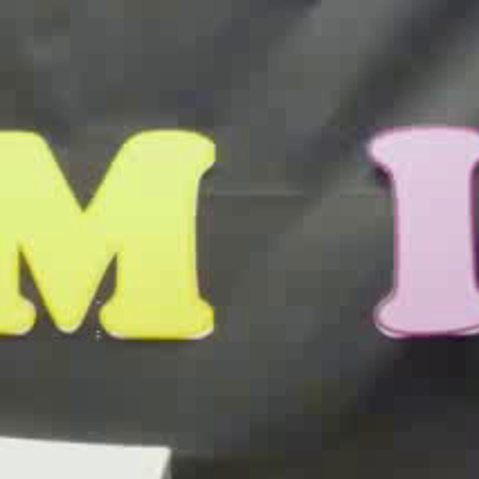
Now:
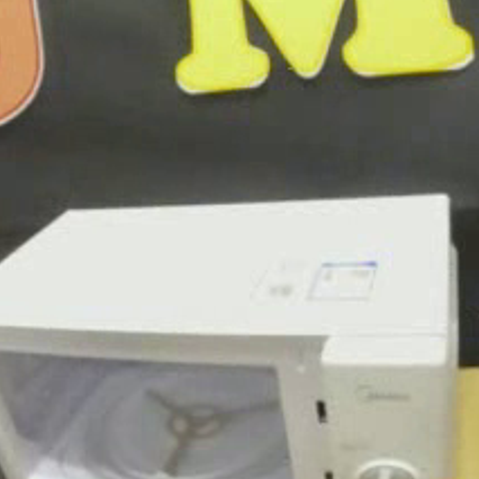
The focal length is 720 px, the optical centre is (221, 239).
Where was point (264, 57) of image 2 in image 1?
[31, 308]
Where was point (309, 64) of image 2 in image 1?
[69, 320]
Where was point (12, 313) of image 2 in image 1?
out of view
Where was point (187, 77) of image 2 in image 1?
out of view
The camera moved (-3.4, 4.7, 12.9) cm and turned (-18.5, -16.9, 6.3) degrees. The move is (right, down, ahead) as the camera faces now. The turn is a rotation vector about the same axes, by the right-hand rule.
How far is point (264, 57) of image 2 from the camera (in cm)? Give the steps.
Match in image 1: (31, 308)
Lens distortion: too large to triangulate
Depth ≈ 86.1 cm
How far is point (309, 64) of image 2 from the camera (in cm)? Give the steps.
Match in image 1: (69, 320)
Lens distortion: too large to triangulate
Depth ≈ 85.1 cm
